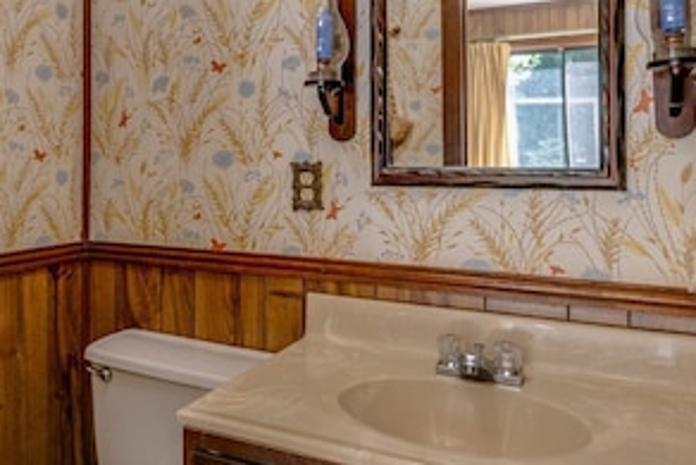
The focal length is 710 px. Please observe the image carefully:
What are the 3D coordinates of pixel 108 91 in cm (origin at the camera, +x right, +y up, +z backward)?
(-69, 41, -196)

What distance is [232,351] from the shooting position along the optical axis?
1791mm

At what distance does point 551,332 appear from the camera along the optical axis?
1593mm

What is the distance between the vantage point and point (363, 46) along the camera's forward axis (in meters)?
1.70

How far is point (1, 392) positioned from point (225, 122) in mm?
916

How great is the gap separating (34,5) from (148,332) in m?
0.95

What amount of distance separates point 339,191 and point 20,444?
1085mm

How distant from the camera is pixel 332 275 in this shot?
1.75 metres

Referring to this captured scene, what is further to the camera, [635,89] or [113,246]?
[113,246]

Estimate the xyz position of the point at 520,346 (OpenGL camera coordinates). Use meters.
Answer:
(0.35, -0.24, -1.60)

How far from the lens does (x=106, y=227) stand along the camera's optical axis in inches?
78.2

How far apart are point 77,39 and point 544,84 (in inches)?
49.3

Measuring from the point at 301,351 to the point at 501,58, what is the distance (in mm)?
785

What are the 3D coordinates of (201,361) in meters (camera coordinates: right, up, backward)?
(-0.36, -0.32, -1.73)

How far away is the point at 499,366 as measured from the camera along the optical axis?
1.53 meters

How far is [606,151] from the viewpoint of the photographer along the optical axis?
5.10 ft

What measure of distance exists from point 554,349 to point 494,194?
1.12ft

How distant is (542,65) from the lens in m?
1.58

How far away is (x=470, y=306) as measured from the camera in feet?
5.44
